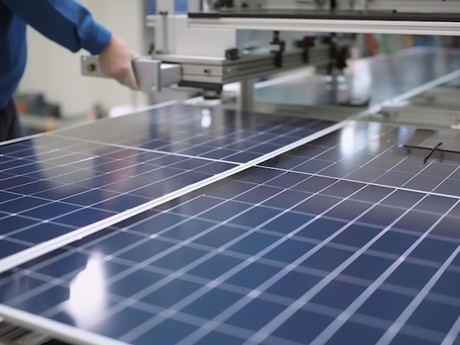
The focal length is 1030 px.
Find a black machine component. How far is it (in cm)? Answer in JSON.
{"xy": [278, 48], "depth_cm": 310.8}
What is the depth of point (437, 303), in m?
1.869
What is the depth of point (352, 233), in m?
2.104
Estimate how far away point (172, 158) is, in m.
2.565
